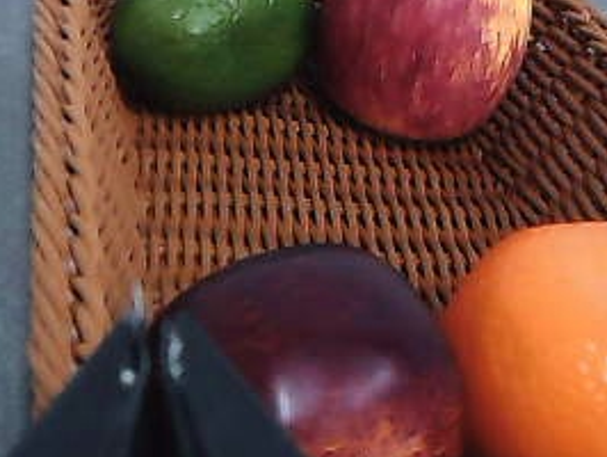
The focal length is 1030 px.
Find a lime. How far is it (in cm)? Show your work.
Pixel: (213, 19)
Edges: (115, 25), (311, 25)
Span in the image = 311 - 115 = 196 px
Real span ≈ 7.0 cm
Distance = focal length · real span / span in the image = 1030 · 7.0 / 196 = 36.8 cm
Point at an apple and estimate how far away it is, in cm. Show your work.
Pixel: (425, 10)
Edges: (323, 12), (521, 59)
Span in the image = √((521 - 323)² + (59 - 12)²) = 204 px
Real span ≈ 6.7 cm
Distance = focal length · real span / span in the image = 1030 · 6.7 / 204 = 33.8 cm
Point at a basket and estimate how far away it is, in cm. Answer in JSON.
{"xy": [147, 197], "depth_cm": 32.5}
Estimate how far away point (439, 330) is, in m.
0.216
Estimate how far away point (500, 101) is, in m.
0.355
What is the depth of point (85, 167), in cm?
24.1
